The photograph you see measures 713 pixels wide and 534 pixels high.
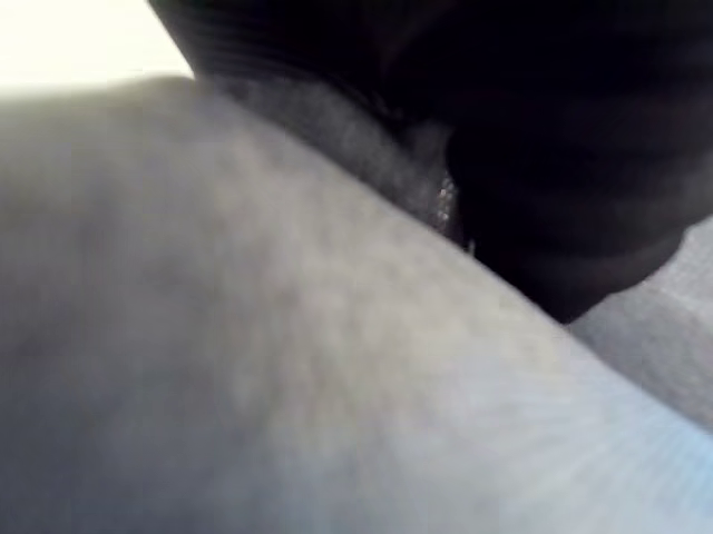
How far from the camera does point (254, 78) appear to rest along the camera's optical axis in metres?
0.08

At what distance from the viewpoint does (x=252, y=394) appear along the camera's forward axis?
38 millimetres

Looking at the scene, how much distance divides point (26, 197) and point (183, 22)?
0.06m

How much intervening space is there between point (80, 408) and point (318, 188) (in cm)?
3.9

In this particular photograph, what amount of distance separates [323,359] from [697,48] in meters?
0.07

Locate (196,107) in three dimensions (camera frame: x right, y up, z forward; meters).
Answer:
(-0.026, 0.028, 0.054)

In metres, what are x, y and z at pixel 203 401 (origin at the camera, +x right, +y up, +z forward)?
(-0.017, -0.012, 0.037)

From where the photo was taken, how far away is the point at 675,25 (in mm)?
45

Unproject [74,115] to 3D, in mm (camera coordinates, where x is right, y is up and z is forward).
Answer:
(-40, 24, 48)

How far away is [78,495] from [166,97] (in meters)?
0.05

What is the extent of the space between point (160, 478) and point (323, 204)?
0.125 feet

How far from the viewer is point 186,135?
0.165 feet

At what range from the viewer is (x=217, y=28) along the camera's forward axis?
7.8 cm

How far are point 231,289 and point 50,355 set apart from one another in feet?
0.06

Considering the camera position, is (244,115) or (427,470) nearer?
(427,470)

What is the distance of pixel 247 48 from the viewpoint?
0.08 meters

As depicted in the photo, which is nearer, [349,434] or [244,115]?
[349,434]

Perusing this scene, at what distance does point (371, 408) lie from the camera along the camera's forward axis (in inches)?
1.47

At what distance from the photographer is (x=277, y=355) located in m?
0.04

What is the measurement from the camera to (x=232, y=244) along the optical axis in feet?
0.15
